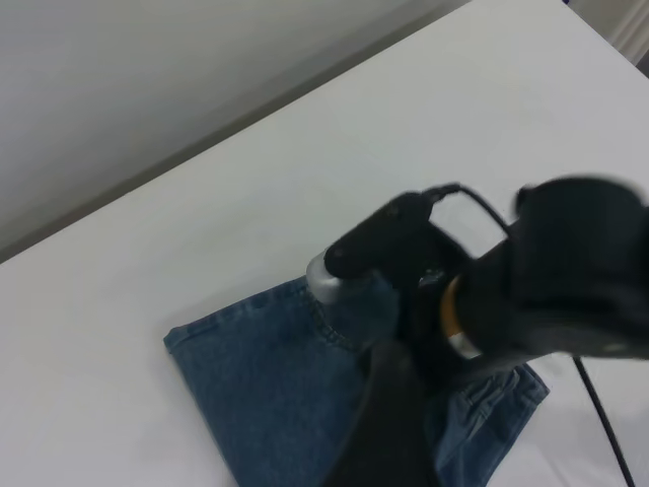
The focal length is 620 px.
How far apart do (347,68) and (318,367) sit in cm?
47.0

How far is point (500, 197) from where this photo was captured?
2.147ft

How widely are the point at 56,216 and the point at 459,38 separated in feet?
1.651

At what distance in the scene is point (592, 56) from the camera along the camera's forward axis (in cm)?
77.0

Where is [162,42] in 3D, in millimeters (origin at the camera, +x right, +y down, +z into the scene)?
(-155, -193, 578)

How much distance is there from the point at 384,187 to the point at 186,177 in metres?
0.200

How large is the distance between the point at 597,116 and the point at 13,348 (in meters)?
0.651

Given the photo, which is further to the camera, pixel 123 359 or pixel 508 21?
pixel 508 21

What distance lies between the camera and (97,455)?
0.487 metres

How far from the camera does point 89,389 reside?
0.508 m

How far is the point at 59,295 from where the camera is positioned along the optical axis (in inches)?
21.20

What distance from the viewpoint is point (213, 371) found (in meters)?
0.498

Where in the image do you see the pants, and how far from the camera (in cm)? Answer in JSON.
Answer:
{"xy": [265, 396], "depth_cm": 49.3}

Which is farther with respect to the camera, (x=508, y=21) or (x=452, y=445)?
(x=508, y=21)

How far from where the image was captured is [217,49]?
636 mm

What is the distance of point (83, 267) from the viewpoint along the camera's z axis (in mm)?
554

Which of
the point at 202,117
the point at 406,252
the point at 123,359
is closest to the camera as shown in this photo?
the point at 406,252

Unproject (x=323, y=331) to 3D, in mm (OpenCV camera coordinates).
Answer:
(-6, 67, 520)
